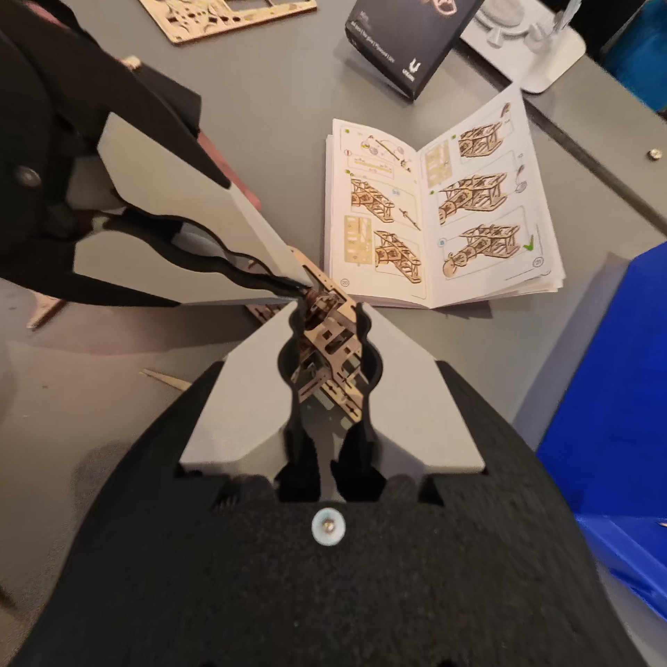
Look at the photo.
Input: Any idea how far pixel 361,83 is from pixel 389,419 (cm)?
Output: 35.5
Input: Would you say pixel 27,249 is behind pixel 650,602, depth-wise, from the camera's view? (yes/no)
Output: No
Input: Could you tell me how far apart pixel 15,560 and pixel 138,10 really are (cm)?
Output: 43.8
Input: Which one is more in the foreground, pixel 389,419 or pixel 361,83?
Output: pixel 389,419
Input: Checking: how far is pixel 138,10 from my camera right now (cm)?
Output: 26.2
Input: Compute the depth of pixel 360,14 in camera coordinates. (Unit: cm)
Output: 26.4
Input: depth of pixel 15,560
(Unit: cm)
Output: 14.9
